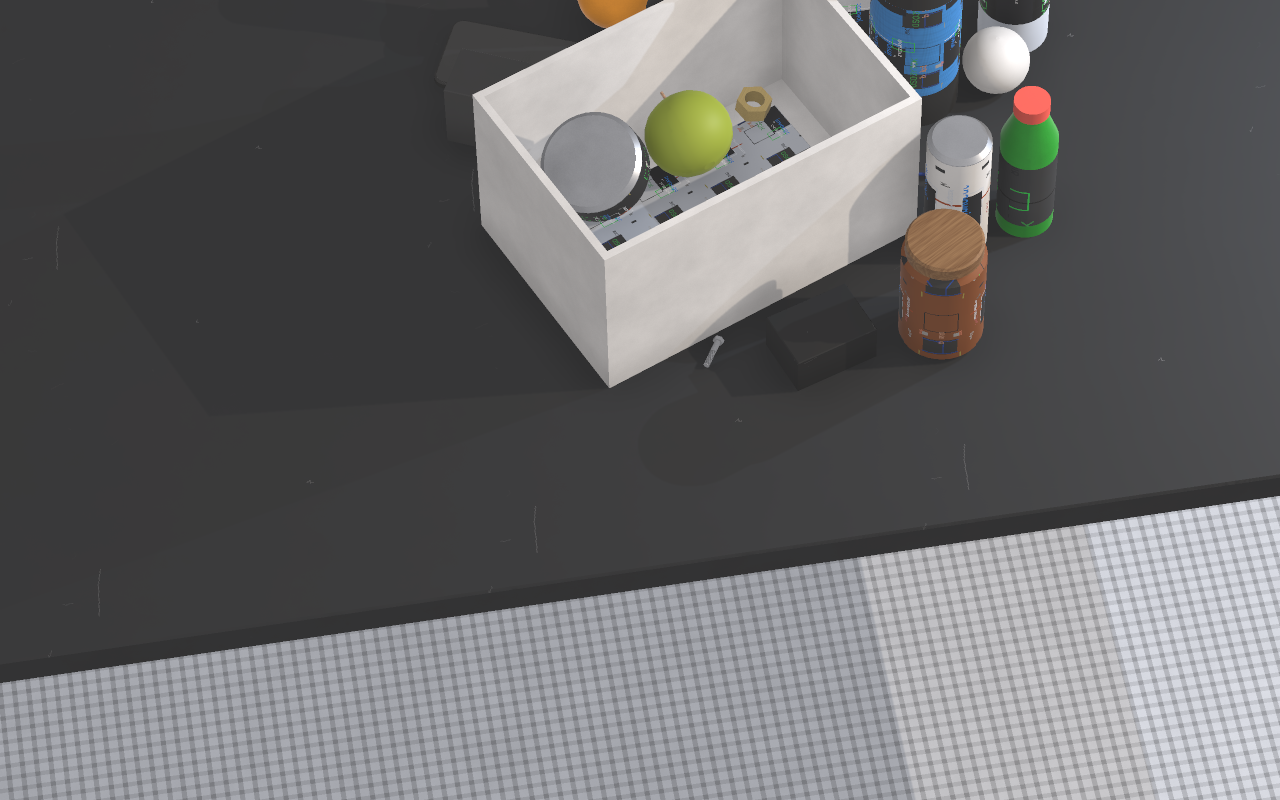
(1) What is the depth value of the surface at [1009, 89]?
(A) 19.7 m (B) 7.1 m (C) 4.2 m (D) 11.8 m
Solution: C
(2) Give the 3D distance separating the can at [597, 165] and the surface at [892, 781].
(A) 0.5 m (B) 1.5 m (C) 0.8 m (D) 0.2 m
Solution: C
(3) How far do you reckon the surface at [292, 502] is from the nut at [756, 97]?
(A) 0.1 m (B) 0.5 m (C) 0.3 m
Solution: B
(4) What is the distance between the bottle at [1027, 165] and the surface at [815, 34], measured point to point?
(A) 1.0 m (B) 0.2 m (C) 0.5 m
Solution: B
